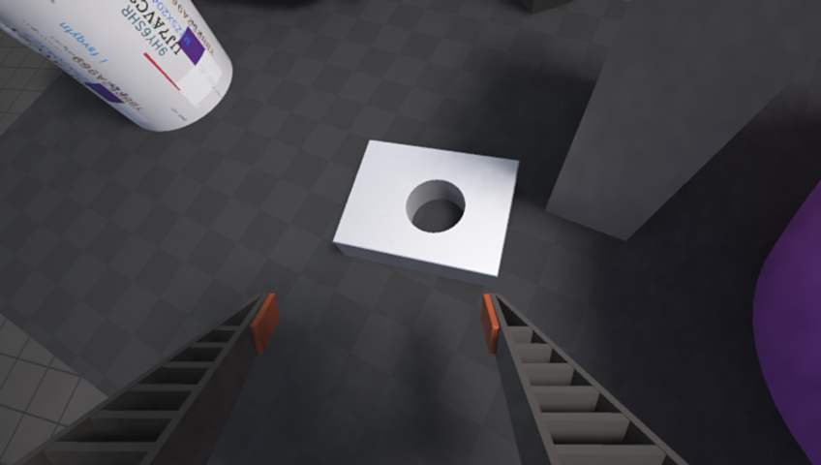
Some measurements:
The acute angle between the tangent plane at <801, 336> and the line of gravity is 17°.
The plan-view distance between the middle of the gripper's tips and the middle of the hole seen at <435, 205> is 5.9 cm.
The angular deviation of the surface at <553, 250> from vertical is 90°.
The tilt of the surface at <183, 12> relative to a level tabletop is 89°.
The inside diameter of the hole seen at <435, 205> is 2.8 cm.
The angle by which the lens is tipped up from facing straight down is 24°.
